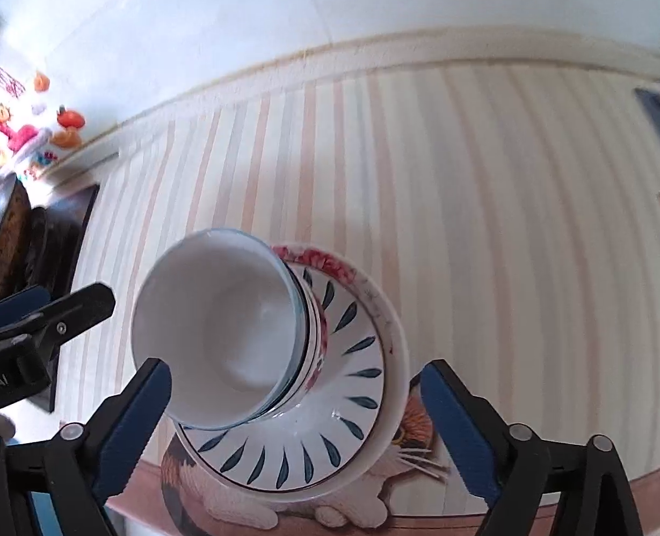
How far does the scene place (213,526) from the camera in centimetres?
22.5

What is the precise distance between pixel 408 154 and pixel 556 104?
0.667ft

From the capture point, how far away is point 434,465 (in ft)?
0.691

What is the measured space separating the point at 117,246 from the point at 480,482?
18.22 inches

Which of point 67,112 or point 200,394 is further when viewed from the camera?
point 67,112

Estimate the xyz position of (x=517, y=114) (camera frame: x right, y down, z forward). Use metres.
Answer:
(0.209, -0.164, 0.292)

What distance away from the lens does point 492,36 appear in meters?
0.295

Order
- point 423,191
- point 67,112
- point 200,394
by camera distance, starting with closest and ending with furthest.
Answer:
point 200,394 → point 423,191 → point 67,112

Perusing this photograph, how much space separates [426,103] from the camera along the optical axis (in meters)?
0.325

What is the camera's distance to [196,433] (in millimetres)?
226

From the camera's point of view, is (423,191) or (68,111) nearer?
(423,191)

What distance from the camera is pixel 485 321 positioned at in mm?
239

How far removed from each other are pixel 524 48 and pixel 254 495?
0.543 m

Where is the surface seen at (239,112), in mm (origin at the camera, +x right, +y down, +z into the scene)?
(-118, -212, 402)

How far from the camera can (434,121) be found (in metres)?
0.315

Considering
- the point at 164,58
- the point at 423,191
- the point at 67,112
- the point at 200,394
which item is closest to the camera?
the point at 200,394

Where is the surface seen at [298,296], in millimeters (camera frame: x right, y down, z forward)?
(-15, 13, 155)

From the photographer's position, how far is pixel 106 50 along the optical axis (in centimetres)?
28.8

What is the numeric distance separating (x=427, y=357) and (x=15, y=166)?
836 millimetres

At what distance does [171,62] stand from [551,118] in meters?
0.467

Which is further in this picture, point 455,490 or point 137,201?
point 137,201

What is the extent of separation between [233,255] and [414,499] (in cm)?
22.3

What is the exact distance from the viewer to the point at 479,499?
191 millimetres
